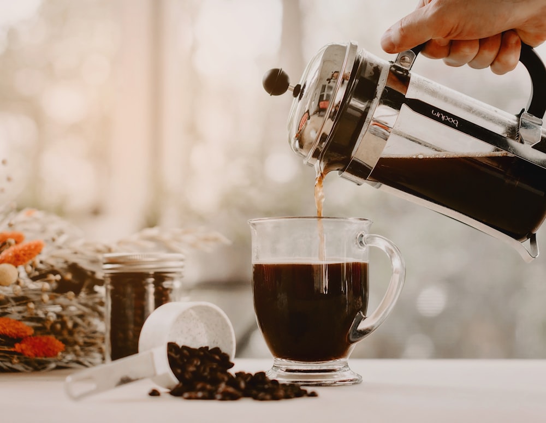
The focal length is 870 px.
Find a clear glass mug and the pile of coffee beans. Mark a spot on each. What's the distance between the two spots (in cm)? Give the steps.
Clear glass mug: pixel (317, 293), depth ≈ 65.8 cm
Pile of coffee beans: pixel (219, 378), depth ≈ 63.1 cm
Offset in the image plane ≈ 9.3 cm
Depth offset = 65.8 - 63.1 = 2.7 cm
Total distance = sqrt(offset in the image plane^2 + depth offset^2) = sqrt(9.3^2 + 2.7^2) = 9.7 cm
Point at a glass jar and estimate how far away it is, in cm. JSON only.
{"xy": [136, 295], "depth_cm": 71.6}
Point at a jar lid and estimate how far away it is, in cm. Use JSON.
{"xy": [142, 262], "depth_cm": 71.0}
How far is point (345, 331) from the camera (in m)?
0.669
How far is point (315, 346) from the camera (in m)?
0.663
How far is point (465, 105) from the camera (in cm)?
66.8
